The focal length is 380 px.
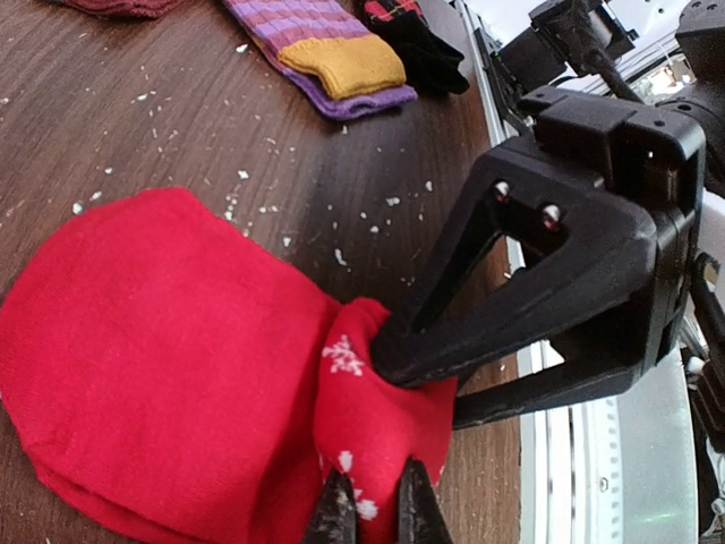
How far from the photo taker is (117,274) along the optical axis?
0.255 ft

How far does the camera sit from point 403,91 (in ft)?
0.651

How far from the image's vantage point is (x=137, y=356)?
77 mm

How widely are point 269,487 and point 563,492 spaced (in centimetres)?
17.0

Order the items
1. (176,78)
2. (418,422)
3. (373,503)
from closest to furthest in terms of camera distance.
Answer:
(373,503), (418,422), (176,78)

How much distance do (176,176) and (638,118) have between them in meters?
0.137

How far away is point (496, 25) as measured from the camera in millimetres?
492

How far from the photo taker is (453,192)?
205 millimetres

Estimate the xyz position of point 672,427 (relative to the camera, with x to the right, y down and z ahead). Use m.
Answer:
(0.361, 0.174, 0.339)

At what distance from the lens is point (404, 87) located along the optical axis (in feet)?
0.661

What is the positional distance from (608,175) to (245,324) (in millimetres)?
106

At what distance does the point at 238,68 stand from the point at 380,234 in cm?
9.7

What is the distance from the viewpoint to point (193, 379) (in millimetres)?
84

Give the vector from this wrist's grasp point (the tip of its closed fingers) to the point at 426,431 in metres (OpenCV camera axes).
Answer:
(0.013, -0.013, 0.003)

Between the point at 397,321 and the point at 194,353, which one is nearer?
the point at 194,353

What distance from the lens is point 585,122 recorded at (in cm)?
8.7

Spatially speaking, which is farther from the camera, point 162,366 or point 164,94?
point 164,94

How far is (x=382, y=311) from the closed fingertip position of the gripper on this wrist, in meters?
0.053

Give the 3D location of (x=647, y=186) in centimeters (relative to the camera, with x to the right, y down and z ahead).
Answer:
(7.3, -2.6, 8.1)

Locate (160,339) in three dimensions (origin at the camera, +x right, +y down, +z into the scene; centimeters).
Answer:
(-5.1, 1.4, 8.2)

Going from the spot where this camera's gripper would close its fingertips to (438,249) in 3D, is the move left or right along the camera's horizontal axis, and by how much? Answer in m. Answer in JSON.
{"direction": "right", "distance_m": 0.019}

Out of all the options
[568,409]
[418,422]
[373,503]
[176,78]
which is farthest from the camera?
[568,409]

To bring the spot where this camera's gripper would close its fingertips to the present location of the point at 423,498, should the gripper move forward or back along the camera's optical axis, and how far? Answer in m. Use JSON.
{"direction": "back", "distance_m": 0.021}

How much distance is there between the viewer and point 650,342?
100mm

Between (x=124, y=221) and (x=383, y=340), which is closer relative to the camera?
(x=124, y=221)

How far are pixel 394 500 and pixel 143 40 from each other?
0.184m

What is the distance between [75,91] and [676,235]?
19.1 cm
